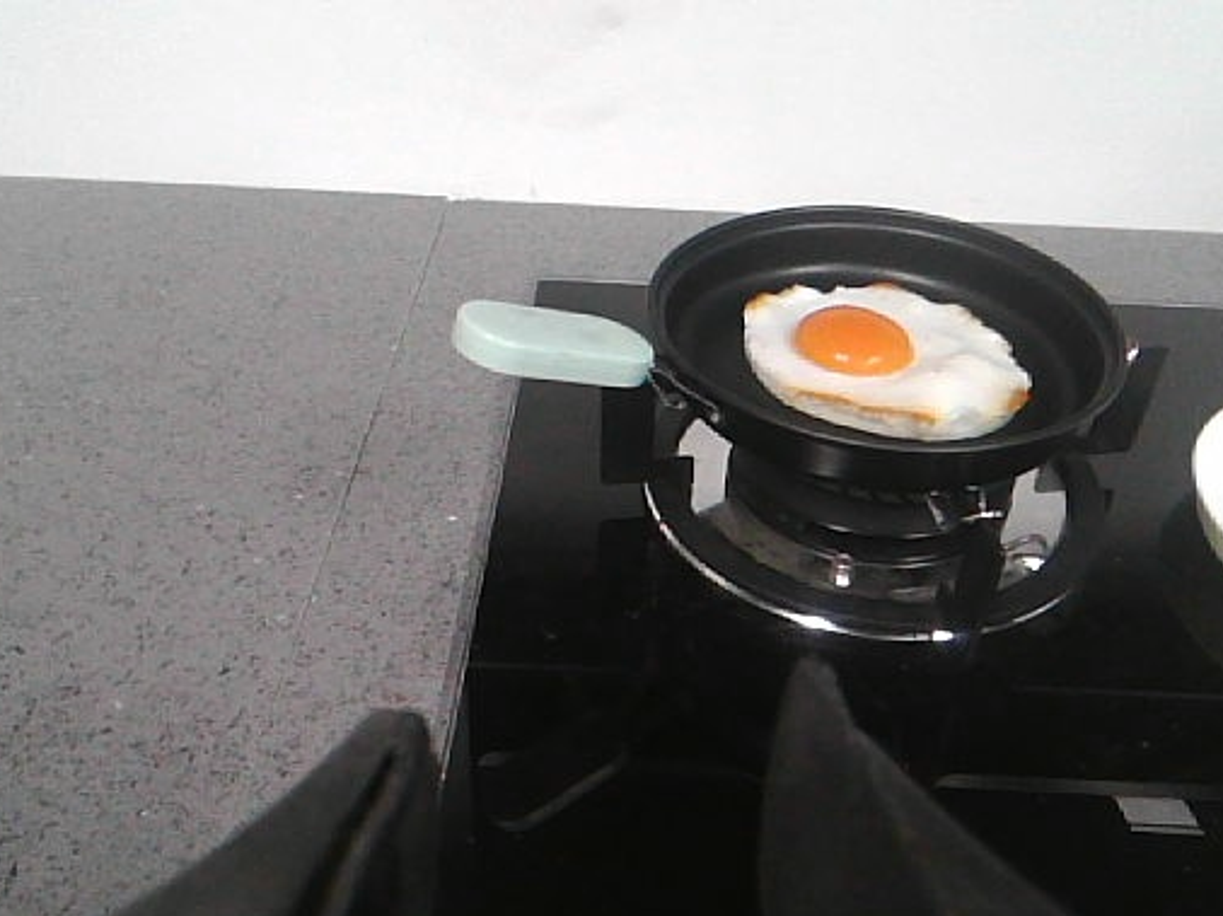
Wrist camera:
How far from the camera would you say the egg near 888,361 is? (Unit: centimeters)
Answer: 41.4 cm
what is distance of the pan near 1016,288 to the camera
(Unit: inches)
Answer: 17.8 in
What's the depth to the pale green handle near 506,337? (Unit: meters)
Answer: 0.335 m
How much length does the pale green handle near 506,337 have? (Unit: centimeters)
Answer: 6.1 cm
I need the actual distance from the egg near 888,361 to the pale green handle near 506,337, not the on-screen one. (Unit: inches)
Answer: 5.8 in
